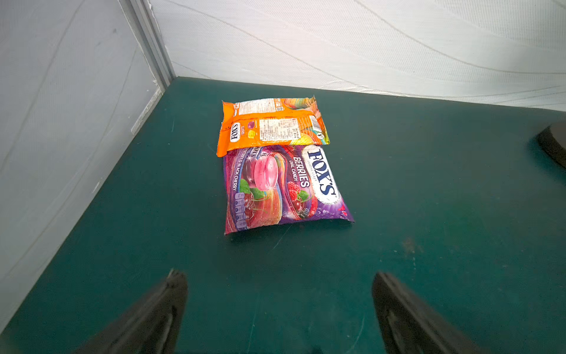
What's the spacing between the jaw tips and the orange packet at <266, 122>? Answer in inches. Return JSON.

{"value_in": 9.7}

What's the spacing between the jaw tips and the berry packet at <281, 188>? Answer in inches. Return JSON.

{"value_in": 5.9}

